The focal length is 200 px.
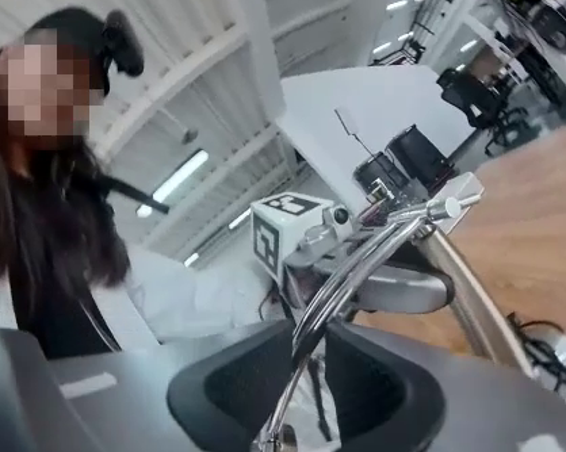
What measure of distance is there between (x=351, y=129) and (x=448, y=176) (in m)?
1.75

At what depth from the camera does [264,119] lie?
3042 millimetres

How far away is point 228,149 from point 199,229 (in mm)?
2691

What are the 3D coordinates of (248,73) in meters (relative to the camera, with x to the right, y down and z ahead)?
(-0.446, -1.730, 2.020)

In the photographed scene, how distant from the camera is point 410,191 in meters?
1.21

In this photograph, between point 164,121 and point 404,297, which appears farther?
point 164,121

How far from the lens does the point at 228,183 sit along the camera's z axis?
4125mm

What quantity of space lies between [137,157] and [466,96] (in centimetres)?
383.0

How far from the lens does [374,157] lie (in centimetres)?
259.7

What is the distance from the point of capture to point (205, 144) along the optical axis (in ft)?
8.79

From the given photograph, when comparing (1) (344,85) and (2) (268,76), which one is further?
(1) (344,85)

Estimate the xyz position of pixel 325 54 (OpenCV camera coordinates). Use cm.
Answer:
(121.7, -566.2, 539.8)

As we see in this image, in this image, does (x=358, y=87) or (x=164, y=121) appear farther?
(x=358, y=87)

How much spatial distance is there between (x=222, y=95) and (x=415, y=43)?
6.31 meters

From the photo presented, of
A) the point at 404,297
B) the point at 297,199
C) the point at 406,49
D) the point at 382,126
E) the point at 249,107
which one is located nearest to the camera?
the point at 404,297

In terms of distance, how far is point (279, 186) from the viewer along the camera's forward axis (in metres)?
5.44

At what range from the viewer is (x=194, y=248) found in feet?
17.63

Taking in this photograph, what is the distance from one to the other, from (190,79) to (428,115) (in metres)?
4.05

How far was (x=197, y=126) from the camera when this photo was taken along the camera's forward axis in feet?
7.54

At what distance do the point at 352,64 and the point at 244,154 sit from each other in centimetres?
555.6

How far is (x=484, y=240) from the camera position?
0.33m

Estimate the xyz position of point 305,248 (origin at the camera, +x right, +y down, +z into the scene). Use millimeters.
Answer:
(19, 19, 171)

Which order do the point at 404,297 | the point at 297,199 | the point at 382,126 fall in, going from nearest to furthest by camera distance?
the point at 404,297 → the point at 297,199 → the point at 382,126
